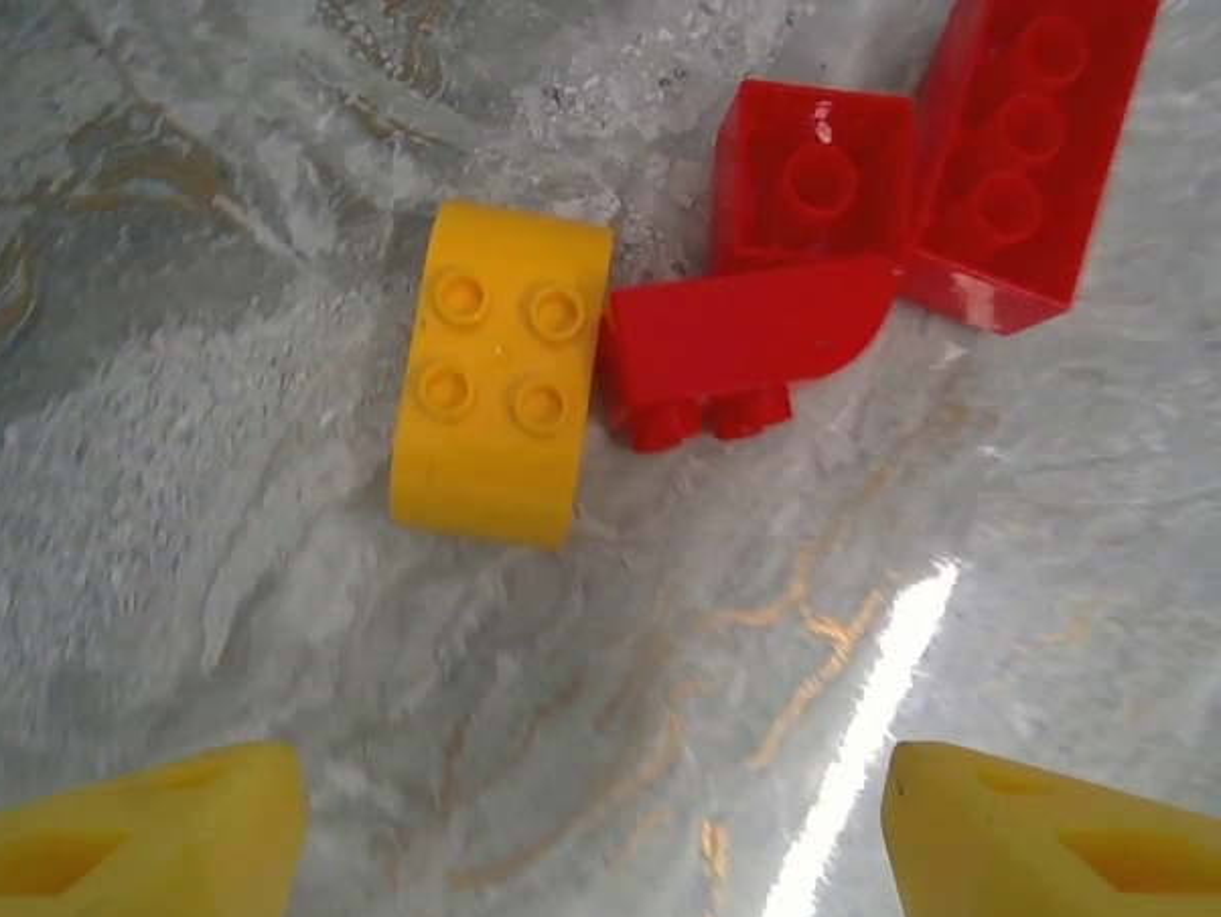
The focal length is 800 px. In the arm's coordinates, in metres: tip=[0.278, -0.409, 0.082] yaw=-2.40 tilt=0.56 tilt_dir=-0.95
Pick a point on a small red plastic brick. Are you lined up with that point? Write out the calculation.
Small red plastic brick: at (1029, 86)
Spot straight below the gripper: (571, 706)
Gap right in the image ≈ 0.084 m
Gap up in the image ≈ 0.114 m
Image right, in the arm's axes = (cos(yaw), sin(yaw)) = (cos(-2.40), sin(-2.40)) = (-0.737, -0.675)
Image up, in the arm's axes = (-sin(yaw), cos(yaw)) = (0.675, -0.737)
Move = gap right × image right + gap up × image up = 0.084 × (-0.737, -0.675) + 0.114 × (0.675, -0.737) = (0.015, -0.141) m
Target = tip + move = (0.278, -0.409) + (0.015, -0.141) = (0.293, -0.550) m
Distance to move = √(0.015² + (-0.141)²) = 0.142 m
Lined up (within 0.02 m)? 0.142 ≥ 0.02, so no
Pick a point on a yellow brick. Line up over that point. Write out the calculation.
Yellow brick: at (516, 283)
Spot straight below the gripper: (571, 706)
Gap right in the image ≈ -0.010 m
Gap up in the image ≈ 0.075 m
Image right, in the arm's axes = (cos(yaw), sin(yaw)) = (cos(-2.40), sin(-2.40)) = (-0.737, -0.675)
Image up, in the arm's axes = (-sin(yaw), cos(yaw)) = (0.675, -0.737)
Move = gap right × image right + gap up × image up = -0.010 × (-0.737, -0.675) + 0.075 × (0.675, -0.737) = (0.058, -0.049) m
Target = tip + move = (0.278, -0.409) + (0.058, -0.049) = (0.336, -0.458) m
Distance to move = √(0.058² + (-0.049)²) = 0.076 m
Lined up to begin with (within 0.02 m)? 0.076 ≥ 0.02, so no
